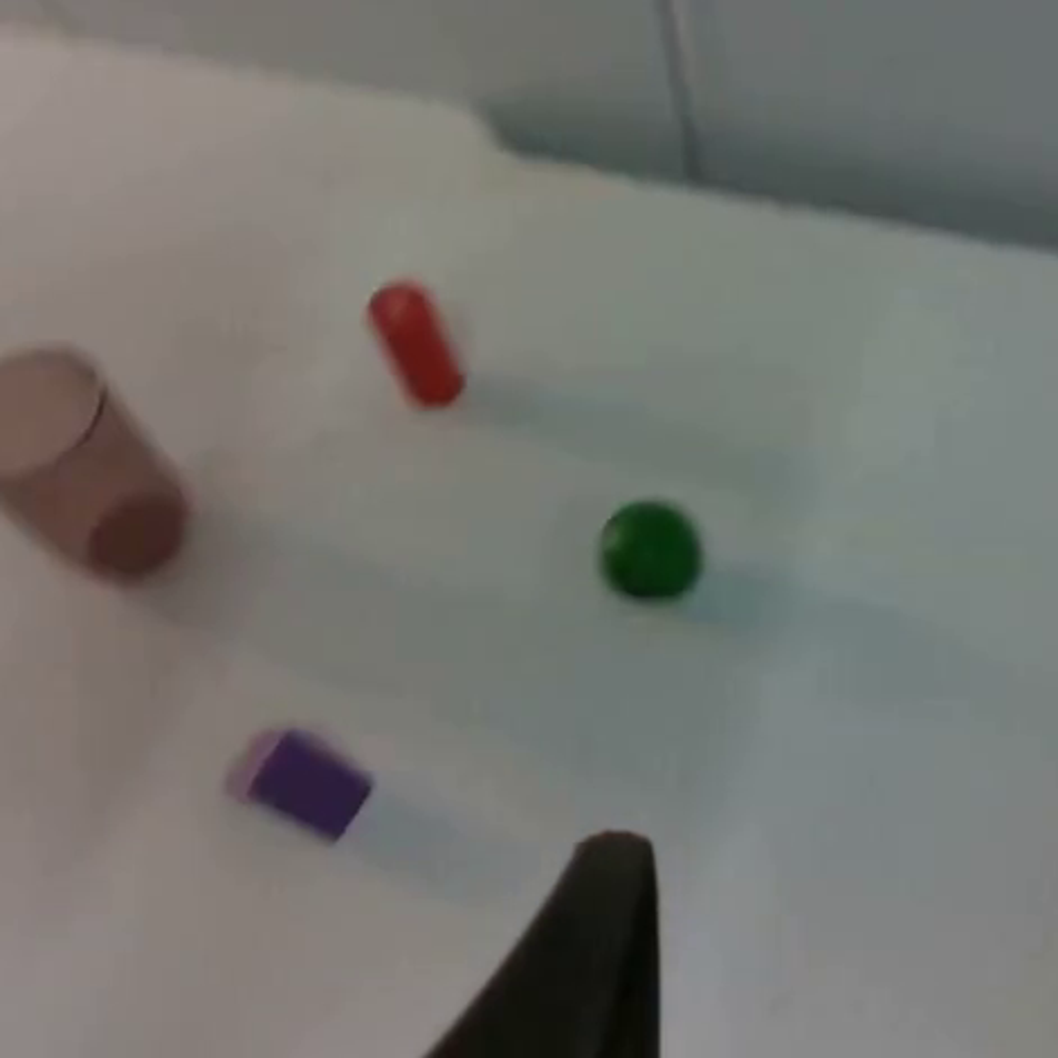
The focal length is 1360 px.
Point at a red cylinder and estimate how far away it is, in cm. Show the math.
Pixel: (400, 306)
Edges: (388, 358), (443, 332)
Span in pixels = sqrt((443 - 388)**2 + (358 - 332)**2) = 61 px
Physical span ~ 2.7 cm
Depth = focal length * physical span / span in pixels = 1360 * 2.7 / 61 = 60.2 cm
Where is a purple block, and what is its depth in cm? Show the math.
Pixel: (306, 782)
Edges: (286, 814), (322, 742)
Span in pixels = sqrt((322 - 286)**2 + (814 - 742)**2) = 80 px
Physical span ~ 3.1 cm
Depth = focal length * physical span / span in pixels = 1360 * 3.1 / 80 = 52.7 cm
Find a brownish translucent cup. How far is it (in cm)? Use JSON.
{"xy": [86, 484], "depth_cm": 56.2}
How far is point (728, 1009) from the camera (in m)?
0.49
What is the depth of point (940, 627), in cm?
56.4
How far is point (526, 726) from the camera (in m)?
0.56
